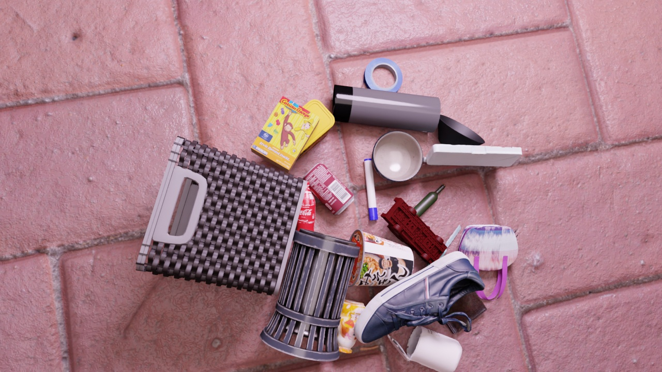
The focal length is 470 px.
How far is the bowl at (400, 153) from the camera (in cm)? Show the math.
Edges: (371, 156), (423, 156)
Physical size across the view ≈ 11.8 cm
Apparent size = 423 - 371 = 52 px
Distance = focal length × physical size / apparent size = 470 × 11.8 / 52 = 106.7 cm
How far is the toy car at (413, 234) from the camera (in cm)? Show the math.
Edges: (390, 208), (439, 257)
Physical size across the view ≈ 15.7 cm
Apparent size = √((439 - 390)² + (257 - 208)²) = 69 px
Distance = focal length × physical size / apparent size = 470 × 15.7 / 69 = 106.9 cm
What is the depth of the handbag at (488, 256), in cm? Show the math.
Edges: (488, 224), (488, 300)
Physical size across the view ≈ 17.2 cm
Apparent size = 300 - 224 = 76 px
Distance = focal length × physical size / apparent size = 470 × 17.2 / 76 = 106.4 cm
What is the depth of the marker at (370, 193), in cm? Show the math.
Edges: (367, 158), (373, 220)
Physical size across the view ≈ 14.4 cm
Apparent size = √((373 - 367)² + (220 - 158)²) = 62 px
Distance = focal length × physical size / apparent size = 470 × 14.4 / 62 = 109.2 cm
